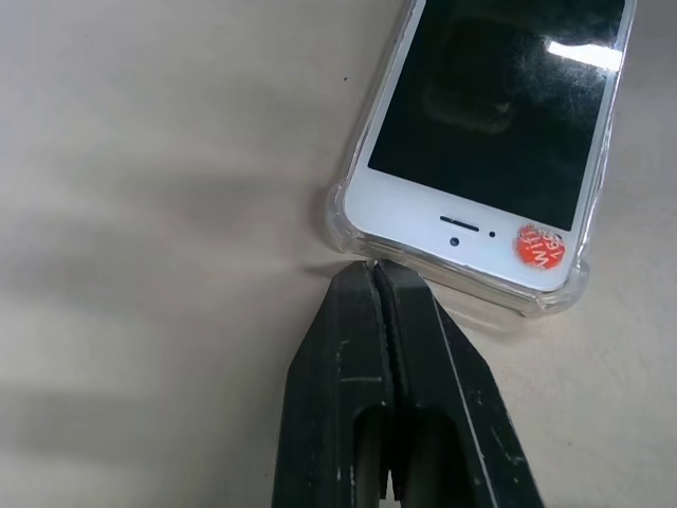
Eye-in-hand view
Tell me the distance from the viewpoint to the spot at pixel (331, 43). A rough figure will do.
12 cm
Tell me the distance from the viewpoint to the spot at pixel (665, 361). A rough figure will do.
10 cm
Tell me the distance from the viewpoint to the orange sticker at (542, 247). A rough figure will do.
9 cm
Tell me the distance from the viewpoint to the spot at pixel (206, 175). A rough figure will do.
11 cm
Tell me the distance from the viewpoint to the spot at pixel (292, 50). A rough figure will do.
12 cm
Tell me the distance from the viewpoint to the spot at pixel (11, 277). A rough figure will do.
10 cm
